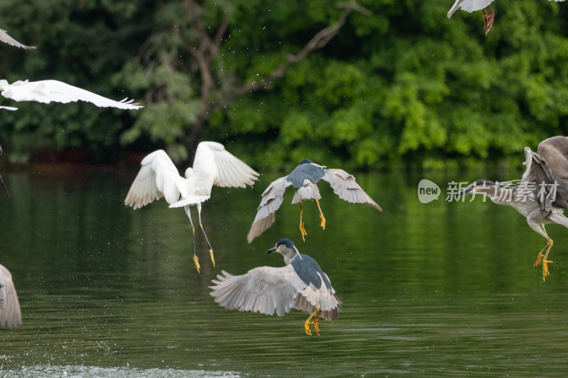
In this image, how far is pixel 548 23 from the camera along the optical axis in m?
65.1

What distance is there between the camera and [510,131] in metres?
63.6

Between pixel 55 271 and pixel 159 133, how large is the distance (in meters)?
31.8

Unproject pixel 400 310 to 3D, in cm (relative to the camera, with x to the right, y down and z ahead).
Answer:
(110, 116, 2056)

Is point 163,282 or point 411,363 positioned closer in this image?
point 411,363

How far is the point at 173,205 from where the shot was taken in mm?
17624

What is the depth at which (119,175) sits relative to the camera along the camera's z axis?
5940 centimetres

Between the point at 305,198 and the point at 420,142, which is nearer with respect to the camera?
the point at 305,198

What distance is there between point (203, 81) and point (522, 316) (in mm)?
43451

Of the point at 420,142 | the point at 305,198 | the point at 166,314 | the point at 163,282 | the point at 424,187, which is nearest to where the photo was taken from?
the point at 305,198

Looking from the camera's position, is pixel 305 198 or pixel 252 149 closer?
pixel 305 198

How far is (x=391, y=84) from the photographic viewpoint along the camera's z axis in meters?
63.8

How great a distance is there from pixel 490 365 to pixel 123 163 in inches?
1976

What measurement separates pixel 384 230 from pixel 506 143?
2908 cm

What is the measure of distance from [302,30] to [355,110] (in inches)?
228

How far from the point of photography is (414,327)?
62.5 feet

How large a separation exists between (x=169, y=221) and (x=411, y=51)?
26.7 m

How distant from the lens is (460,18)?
64388 millimetres

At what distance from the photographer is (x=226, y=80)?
210 ft

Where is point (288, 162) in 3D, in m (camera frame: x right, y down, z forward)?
(0.15, -0.77, 64.00)

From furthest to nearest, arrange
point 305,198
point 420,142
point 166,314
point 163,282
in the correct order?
point 420,142
point 163,282
point 166,314
point 305,198

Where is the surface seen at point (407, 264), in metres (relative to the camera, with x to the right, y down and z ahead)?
(1.51, 0.92, 26.45)

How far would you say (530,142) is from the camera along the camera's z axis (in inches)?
2532
